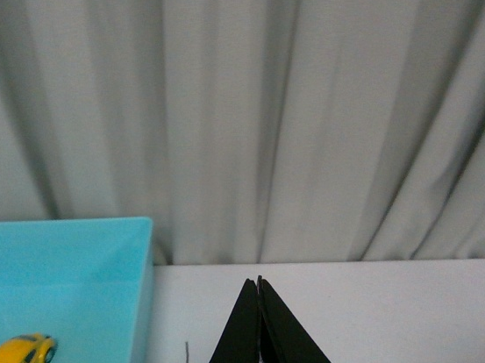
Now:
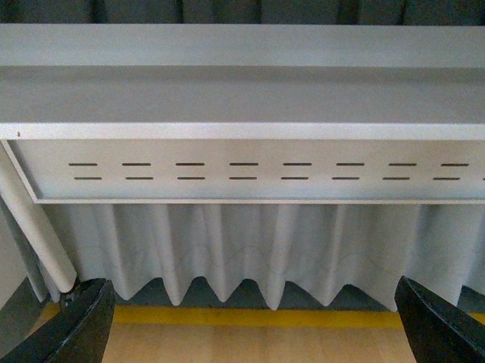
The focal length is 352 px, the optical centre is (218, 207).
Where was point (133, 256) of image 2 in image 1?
hidden
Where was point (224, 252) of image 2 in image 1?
hidden
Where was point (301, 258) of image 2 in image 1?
hidden
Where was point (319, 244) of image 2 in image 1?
hidden
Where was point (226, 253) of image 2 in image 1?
hidden
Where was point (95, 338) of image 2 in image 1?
on the gripper
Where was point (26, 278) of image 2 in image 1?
hidden
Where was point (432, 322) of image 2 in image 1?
on the gripper
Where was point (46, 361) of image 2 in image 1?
on the gripper
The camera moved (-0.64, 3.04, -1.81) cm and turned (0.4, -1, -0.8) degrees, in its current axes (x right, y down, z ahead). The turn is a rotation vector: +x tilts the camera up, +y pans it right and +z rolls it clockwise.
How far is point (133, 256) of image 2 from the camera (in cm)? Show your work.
In image 1: hidden, so can't triangulate
Estimated depth: about 77.4 cm
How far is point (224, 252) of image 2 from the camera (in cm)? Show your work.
In image 1: hidden, so can't triangulate
Estimated depth: about 70.8 cm
